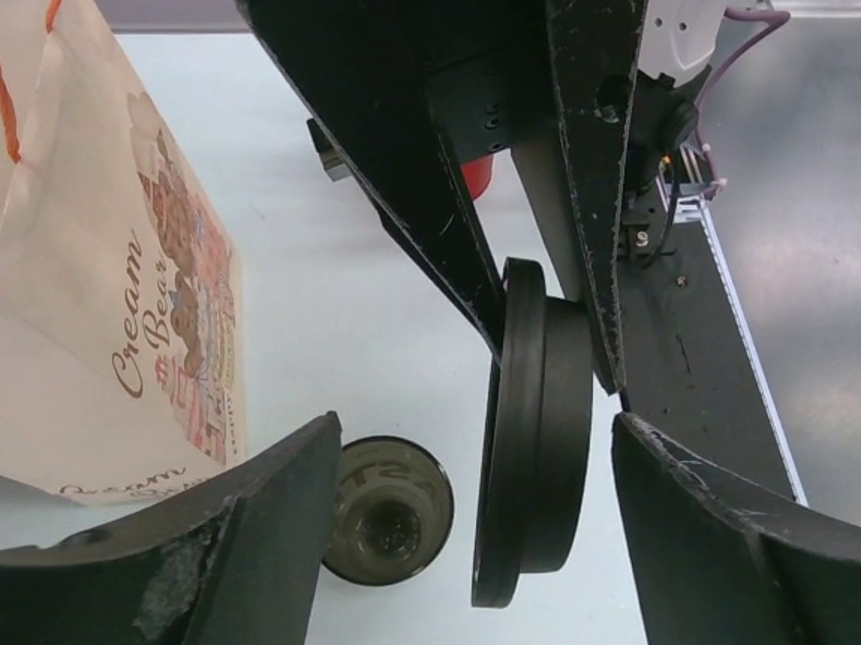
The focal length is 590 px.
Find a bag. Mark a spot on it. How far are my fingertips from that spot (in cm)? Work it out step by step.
Where the fingertips would meet: at (473, 431), depth ≈ 14.9 cm
Bag: at (122, 373), depth ≈ 27.0 cm
Forward = object depth − fingertip depth = 27.0 − 14.9 = 12.1 cm
Right of the fingertips ≈ -16.5 cm
Down from the fingertips ≈ -1.2 cm
Total distance = √(forward² + right² + down²) = √(12.1² + (-16.5)² + (-1.2)²) = 20.5 cm
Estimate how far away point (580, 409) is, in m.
0.132
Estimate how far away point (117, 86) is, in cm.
31.4
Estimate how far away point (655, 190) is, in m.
0.577
